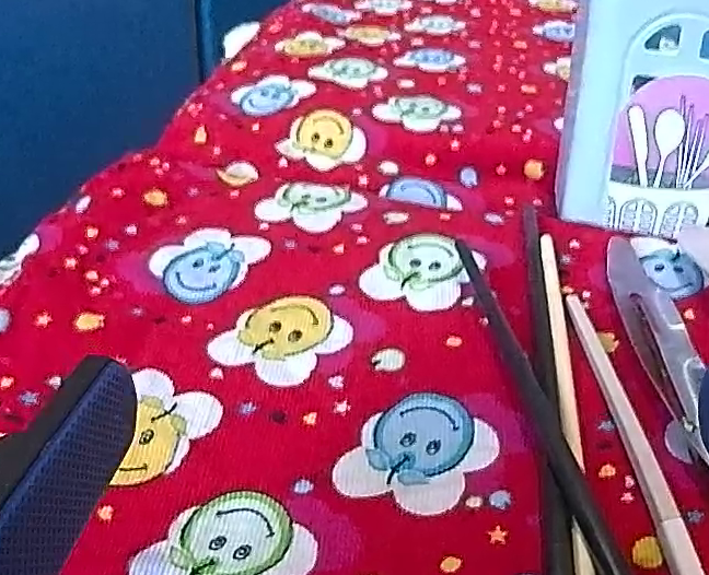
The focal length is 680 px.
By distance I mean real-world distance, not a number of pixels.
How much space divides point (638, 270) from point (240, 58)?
0.265m

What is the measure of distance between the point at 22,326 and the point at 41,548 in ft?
0.442

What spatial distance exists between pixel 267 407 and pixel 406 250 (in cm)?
8.1

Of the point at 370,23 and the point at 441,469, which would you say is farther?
the point at 370,23

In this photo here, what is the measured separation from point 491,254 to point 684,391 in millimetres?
84

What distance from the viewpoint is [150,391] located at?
0.184m

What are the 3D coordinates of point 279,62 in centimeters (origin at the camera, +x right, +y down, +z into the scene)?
(-4.4, -12.5, 36.5)

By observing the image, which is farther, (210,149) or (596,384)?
(210,149)

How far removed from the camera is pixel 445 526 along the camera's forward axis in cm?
15.3

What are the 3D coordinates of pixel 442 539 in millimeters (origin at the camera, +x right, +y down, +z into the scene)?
(19, 60, 150)

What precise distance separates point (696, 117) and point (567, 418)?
4.66 inches

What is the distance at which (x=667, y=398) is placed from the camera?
175mm

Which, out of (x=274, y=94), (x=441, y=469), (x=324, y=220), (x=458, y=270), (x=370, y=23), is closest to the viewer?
(x=441, y=469)

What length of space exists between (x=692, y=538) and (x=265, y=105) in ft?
0.869

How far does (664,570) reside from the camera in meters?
0.138

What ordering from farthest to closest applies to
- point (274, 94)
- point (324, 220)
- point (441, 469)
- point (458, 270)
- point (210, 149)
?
point (274, 94) > point (210, 149) > point (324, 220) > point (458, 270) > point (441, 469)

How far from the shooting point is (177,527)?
0.502ft

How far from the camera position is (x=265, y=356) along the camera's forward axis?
19.8cm

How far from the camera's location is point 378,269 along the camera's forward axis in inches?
8.99

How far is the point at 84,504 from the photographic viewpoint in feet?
0.314

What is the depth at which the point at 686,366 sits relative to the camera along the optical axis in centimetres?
18.4

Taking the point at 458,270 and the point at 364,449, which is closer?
the point at 364,449

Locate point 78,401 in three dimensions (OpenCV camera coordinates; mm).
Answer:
(-42, 19, 97)
